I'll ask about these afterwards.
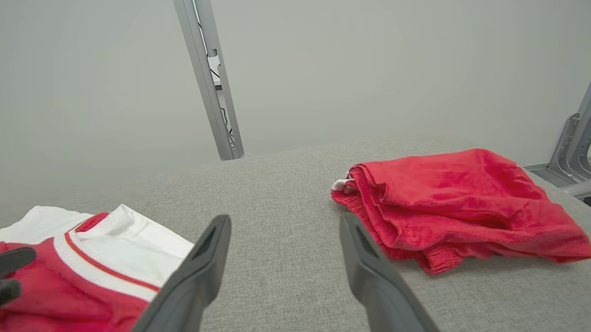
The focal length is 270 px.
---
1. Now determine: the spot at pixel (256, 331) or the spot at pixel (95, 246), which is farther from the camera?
the spot at pixel (95, 246)
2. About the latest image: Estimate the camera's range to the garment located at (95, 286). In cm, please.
about 17.4 cm
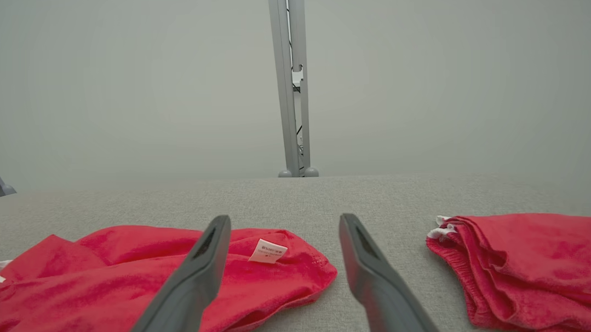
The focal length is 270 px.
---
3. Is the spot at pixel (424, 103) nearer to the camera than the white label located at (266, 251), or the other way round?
the white label located at (266, 251)
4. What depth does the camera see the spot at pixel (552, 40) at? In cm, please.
about 59.1 cm
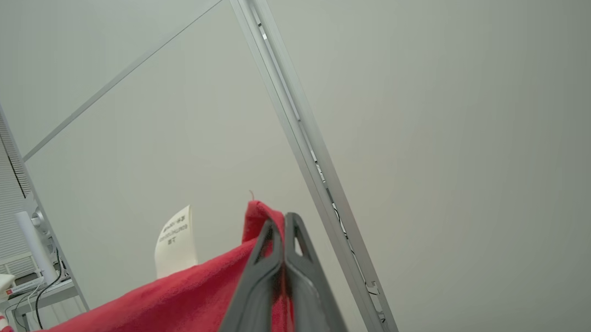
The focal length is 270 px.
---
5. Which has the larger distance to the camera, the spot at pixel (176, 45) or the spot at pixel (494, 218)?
the spot at pixel (176, 45)
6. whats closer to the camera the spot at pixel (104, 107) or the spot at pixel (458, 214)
the spot at pixel (458, 214)
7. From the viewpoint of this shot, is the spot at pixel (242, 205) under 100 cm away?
yes
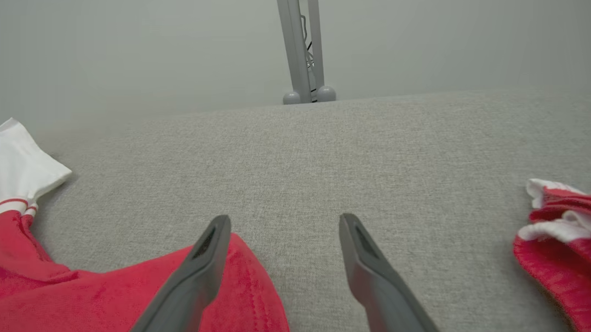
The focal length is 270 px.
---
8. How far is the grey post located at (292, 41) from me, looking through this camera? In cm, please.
about 54.2 cm
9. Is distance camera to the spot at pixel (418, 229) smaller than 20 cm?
yes
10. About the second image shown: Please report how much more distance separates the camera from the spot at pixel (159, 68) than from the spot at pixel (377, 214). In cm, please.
about 33.4 cm
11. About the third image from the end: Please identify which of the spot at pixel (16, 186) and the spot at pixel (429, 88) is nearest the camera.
the spot at pixel (429, 88)
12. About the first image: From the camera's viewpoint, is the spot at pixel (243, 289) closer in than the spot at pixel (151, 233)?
yes
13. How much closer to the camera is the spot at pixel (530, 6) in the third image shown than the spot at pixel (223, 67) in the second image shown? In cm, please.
16.5 cm
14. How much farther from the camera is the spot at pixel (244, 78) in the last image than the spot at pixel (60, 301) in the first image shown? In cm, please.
43.1 cm
